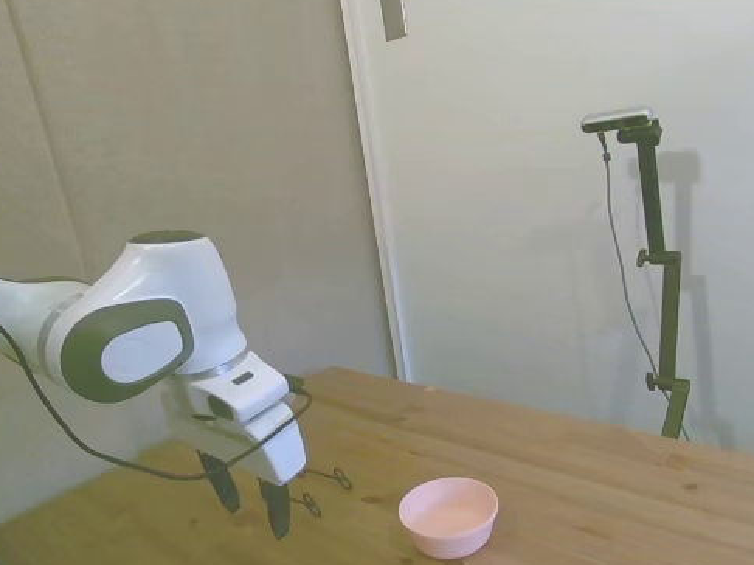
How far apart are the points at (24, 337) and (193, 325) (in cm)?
14.8
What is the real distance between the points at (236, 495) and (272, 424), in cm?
19.4
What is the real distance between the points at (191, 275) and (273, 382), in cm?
13.0
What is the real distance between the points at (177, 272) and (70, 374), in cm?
12.2
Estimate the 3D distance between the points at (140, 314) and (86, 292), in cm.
7.3
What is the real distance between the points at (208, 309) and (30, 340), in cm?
15.2
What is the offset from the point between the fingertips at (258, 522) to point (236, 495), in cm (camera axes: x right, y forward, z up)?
-3.2, 2.1, 2.4
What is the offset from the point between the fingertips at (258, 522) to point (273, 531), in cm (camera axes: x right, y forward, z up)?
2.8, -4.0, 0.4
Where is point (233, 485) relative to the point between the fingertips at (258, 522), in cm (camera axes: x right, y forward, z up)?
-3.4, 1.6, 3.9
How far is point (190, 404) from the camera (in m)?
0.604
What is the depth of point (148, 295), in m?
0.538
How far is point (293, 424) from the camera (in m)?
0.609
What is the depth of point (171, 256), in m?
0.553
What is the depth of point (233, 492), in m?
0.726
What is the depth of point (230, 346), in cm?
60.5
